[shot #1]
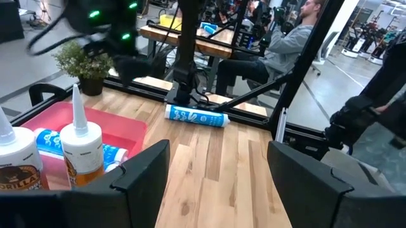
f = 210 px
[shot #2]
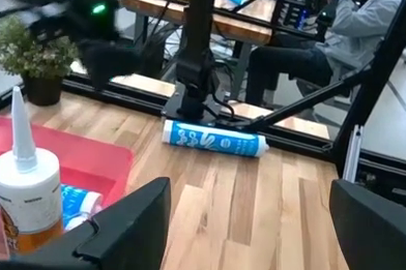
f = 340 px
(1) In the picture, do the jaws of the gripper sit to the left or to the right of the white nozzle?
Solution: right
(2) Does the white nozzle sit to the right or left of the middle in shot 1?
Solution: left
